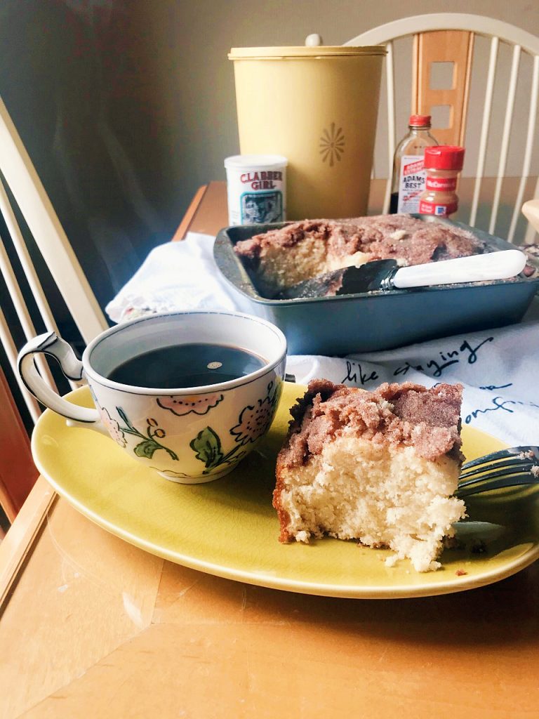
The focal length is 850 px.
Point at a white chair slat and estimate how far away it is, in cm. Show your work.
Location: (485, 128)
Edge pixels: (472, 226), (495, 37)
Size in the image = √((495 - 472)² + (226 - 37)²) = 190 px
Real size ≈ 25.8 cm
Distance from the camera = focal length × real size / size in the image = 850 × 25.8 / 190 = 115.4 cm
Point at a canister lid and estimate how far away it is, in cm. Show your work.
Location: (304, 51)
Edge pixels: (229, 54), (385, 50)
Size in the image = √((385 - 229)² + (54 - 50)²) = 156 px
Real size ≈ 14.8 cm
Distance from the camera = focal length × real size / size in the image = 850 × 14.8 / 156 = 80.6 cm
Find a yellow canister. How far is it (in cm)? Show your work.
Location: (311, 121)
Edge pixels: (285, 48), (349, 215)
Size in the image = √((349 - 285)² + (215 - 48)²) = 179 px
Real size ≈ 17.9 cm
Distance from the camera = focal length × real size / size in the image = 850 × 17.9 / 179 = 85.0 cm
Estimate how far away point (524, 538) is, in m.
0.470
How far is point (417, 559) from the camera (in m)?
0.468
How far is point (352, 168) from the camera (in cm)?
86.6
